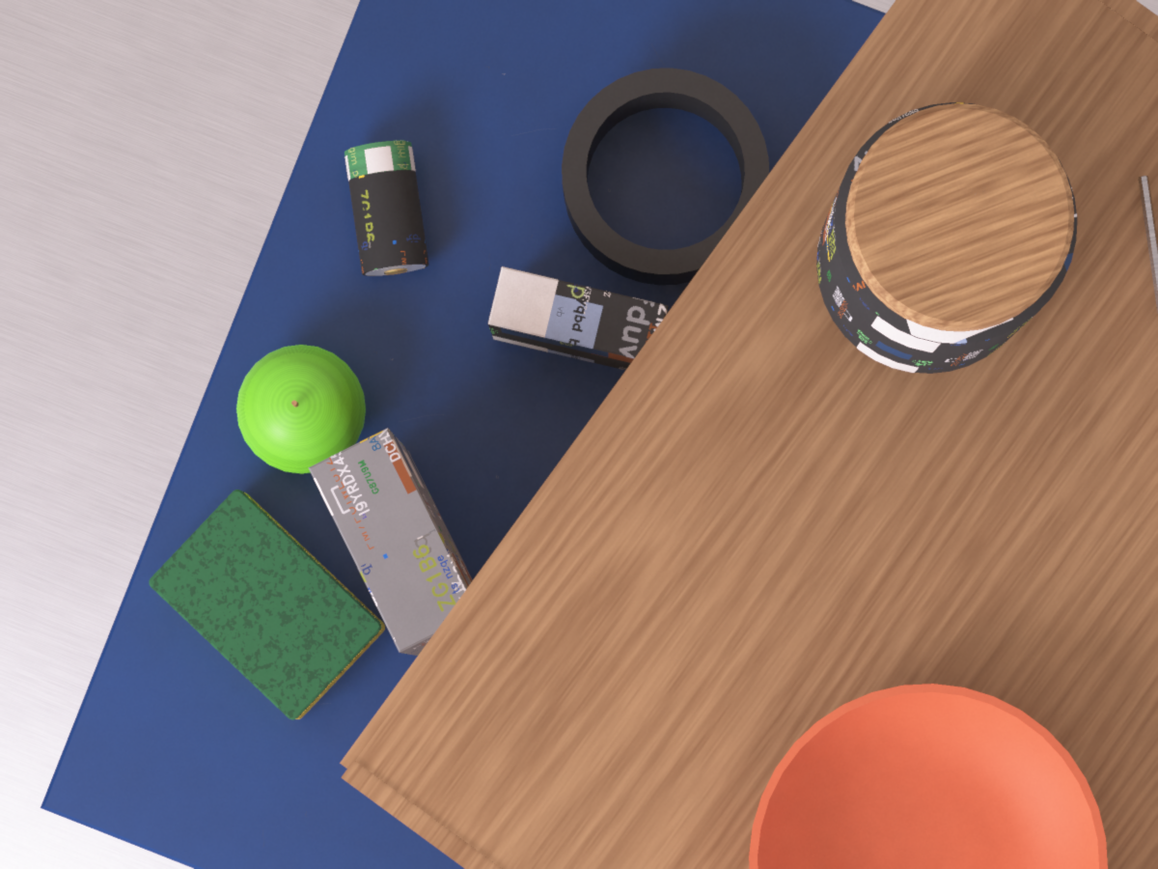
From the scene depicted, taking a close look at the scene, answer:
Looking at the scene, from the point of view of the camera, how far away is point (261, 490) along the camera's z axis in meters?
1.81

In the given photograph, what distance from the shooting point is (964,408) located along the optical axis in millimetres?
1355

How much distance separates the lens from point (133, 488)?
8.234 feet

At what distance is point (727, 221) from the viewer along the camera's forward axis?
1773 mm

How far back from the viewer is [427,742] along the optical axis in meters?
1.35

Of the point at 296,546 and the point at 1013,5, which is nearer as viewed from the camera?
the point at 1013,5

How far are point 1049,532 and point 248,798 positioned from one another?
1.900 ft

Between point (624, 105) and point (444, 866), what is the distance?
0.38 m

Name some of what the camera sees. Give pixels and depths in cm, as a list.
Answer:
- box (571, 319): 174.2 cm
- sponge (266, 604): 177.9 cm

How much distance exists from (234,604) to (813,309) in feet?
1.66

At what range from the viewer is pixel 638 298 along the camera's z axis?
1.74 metres

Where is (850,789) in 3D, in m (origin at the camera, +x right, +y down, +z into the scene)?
(0.098, 0.128, 1.341)

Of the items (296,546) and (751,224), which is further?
(296,546)

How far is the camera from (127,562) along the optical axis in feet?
8.22

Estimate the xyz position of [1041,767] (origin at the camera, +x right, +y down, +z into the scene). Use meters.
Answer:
(0.166, 0.119, 1.330)

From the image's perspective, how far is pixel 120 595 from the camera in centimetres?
250.5

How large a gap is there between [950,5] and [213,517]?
557mm

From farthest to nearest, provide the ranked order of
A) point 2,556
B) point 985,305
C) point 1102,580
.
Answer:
point 2,556, point 1102,580, point 985,305
